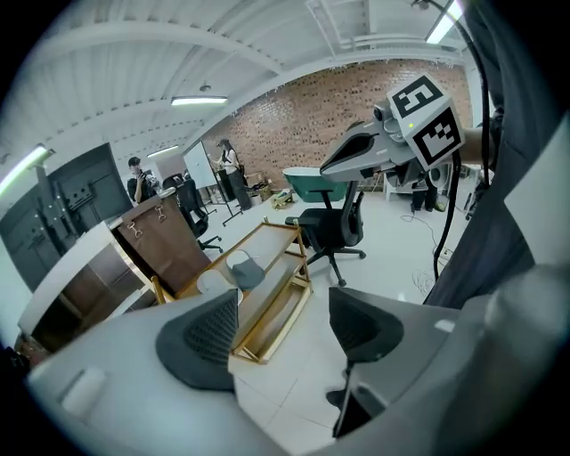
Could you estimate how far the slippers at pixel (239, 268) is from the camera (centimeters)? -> Estimated at 48.8 centimeters.
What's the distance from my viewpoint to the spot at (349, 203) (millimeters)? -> Maybe 709 millimeters.
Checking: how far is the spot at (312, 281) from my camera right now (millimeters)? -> Approximately 1128 millimeters.
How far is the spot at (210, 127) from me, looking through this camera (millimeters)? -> Approximately 3237 millimeters.
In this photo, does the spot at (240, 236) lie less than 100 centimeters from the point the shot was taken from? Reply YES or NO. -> NO
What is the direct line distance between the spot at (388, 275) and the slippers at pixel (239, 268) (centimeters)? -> Close to 118.3 centimeters.
